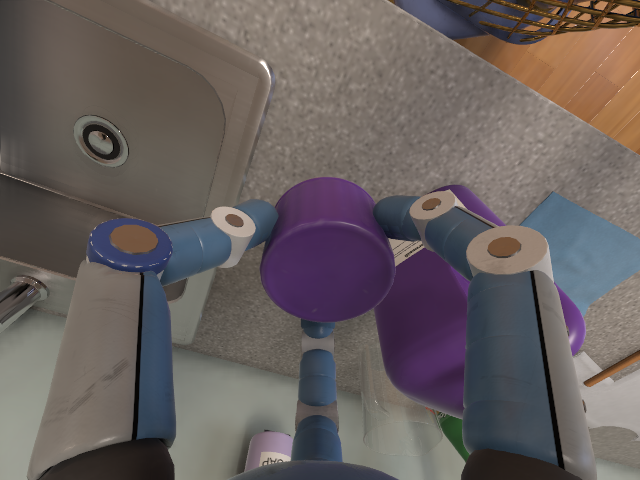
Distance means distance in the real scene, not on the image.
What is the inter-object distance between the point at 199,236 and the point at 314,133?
0.271 m

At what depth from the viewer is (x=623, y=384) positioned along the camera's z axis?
59.6 cm

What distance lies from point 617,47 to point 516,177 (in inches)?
48.10

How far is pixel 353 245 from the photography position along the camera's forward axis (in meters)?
0.109

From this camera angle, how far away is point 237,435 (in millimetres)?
485

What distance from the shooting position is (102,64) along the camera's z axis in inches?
17.29

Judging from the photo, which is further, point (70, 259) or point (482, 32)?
point (482, 32)

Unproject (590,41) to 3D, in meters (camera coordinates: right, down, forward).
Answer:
(0.959, -0.704, 1.011)

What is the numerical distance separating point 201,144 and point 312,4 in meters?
0.319

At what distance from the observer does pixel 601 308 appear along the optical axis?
1.558 feet

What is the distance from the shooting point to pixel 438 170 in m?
0.348

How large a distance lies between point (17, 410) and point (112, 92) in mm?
489

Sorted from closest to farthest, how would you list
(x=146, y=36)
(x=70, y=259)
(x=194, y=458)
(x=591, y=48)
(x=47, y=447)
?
(x=47, y=447) < (x=146, y=36) < (x=194, y=458) < (x=70, y=259) < (x=591, y=48)

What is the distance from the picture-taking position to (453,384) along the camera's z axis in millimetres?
206

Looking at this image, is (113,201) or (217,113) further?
(113,201)

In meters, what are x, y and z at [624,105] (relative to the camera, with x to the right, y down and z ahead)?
(1.199, -0.530, 1.123)

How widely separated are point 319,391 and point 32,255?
0.569 m

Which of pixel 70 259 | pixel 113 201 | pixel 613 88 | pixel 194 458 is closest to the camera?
pixel 194 458

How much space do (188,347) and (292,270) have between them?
54.0cm

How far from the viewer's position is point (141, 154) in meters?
0.516

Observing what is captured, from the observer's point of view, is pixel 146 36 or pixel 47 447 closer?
pixel 47 447

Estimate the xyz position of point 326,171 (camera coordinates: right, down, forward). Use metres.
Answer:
(0.008, -0.084, 0.352)

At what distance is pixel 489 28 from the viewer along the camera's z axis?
30.62 inches
